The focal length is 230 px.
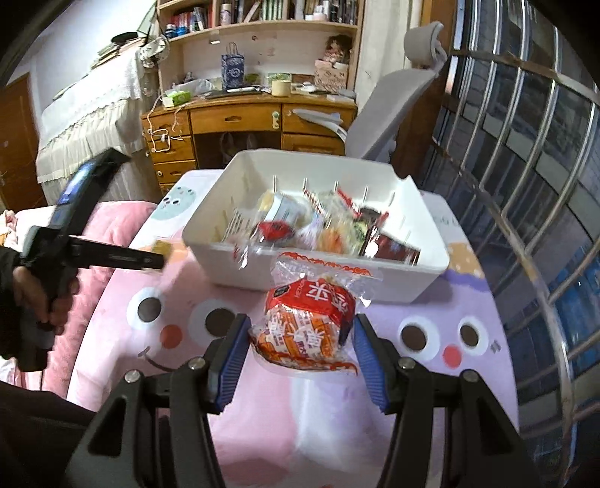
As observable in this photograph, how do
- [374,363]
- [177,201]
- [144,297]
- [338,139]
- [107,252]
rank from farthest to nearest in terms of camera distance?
[338,139] → [177,201] → [144,297] → [107,252] → [374,363]

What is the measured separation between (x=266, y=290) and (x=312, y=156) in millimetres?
253

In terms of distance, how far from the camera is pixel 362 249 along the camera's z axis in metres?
0.277

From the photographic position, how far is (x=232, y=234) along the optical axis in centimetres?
29.7

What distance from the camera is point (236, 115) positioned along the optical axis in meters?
0.948

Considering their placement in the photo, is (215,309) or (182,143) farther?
(182,143)

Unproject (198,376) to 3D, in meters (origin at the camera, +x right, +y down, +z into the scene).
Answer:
(-0.036, 0.041, 0.067)

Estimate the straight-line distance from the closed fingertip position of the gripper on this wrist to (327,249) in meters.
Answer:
0.151

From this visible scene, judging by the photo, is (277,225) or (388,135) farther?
(388,135)

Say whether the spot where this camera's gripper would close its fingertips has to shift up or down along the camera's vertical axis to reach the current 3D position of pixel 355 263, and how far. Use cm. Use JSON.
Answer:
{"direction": "up", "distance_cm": 3.2}

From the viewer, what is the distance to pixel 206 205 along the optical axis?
28.8 cm

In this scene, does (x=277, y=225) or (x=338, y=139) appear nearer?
(x=277, y=225)

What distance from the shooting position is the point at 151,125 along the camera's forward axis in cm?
93.4

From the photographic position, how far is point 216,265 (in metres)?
0.259

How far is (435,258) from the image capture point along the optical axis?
0.849 ft

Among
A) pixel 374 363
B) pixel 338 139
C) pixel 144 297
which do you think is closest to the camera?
pixel 374 363

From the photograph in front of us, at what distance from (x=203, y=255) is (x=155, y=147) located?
49.66 inches

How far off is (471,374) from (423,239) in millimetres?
273

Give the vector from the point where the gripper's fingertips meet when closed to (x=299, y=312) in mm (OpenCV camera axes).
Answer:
(-2, -12, -28)

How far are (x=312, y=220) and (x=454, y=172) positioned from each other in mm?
576

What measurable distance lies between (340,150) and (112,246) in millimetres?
1120

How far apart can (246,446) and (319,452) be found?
75 millimetres

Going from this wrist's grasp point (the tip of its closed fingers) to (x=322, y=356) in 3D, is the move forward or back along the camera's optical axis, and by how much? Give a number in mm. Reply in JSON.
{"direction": "back", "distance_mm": 27}

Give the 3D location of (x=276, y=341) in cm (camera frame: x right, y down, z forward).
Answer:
(-1.1, 3.9, 10.2)

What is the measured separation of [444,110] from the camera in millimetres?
581

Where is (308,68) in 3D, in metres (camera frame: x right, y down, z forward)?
(0.047, -1.234, 1.118)

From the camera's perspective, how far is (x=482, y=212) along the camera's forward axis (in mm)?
447
